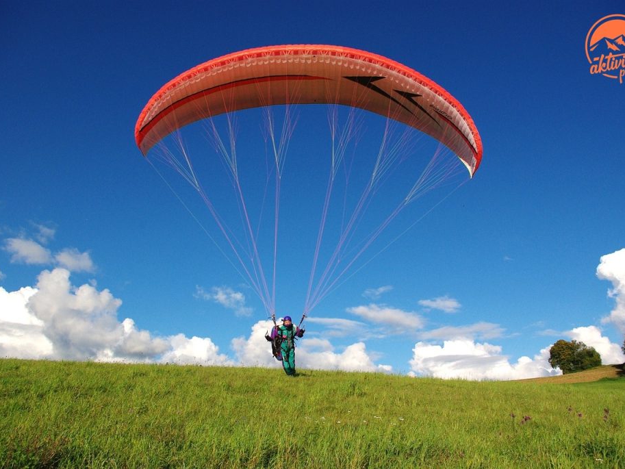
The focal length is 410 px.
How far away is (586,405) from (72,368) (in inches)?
548

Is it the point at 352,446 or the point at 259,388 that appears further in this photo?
the point at 259,388

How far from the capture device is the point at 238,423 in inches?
237

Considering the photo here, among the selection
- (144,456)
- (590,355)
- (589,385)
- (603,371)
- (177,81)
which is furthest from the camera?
(590,355)

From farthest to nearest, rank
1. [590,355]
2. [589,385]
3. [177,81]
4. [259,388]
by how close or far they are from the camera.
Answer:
[590,355], [589,385], [177,81], [259,388]

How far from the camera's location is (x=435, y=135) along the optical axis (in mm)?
14307

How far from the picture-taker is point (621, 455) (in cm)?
497

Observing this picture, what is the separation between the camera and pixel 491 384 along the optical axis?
15254mm

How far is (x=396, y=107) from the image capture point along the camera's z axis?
44.1ft

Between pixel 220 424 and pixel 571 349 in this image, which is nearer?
pixel 220 424

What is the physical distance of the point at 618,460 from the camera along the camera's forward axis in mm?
4759

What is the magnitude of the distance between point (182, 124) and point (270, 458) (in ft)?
40.6

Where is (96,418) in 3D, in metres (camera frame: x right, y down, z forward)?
(-3.43, 2.92, 6.50)

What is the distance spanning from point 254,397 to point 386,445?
15.8 feet

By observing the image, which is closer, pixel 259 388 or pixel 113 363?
pixel 259 388

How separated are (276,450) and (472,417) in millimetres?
5065

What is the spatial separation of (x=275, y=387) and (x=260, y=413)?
11.0 feet

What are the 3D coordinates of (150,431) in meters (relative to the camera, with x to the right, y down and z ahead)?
(-2.18, 2.64, 5.48)

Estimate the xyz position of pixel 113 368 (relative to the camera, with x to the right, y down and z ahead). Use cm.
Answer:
(-588, 395, 1206)

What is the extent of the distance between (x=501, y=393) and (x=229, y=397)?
27.5 feet

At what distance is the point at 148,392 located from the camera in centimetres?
919

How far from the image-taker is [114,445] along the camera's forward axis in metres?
4.45

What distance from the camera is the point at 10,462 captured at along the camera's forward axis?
145 inches
